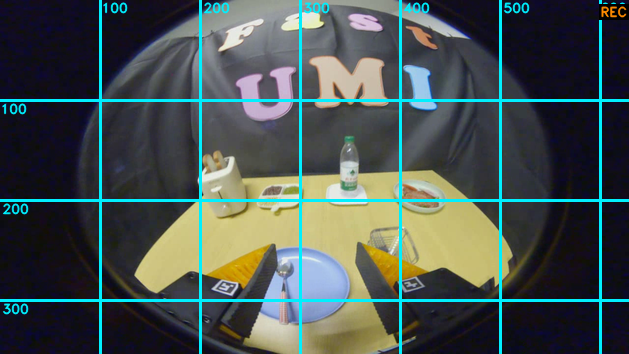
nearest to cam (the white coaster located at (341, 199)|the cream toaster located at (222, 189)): The cream toaster.
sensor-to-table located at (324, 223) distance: 447 millimetres.
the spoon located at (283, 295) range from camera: 223 millimetres.
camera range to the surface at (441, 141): 652 millimetres.
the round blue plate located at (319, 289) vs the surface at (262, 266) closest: The surface at (262, 266).
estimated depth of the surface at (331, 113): 671 millimetres.
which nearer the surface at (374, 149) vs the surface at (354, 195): The surface at (354, 195).
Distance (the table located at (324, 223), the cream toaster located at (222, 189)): 336 millimetres.
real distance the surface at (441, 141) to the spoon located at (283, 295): 981 millimetres.
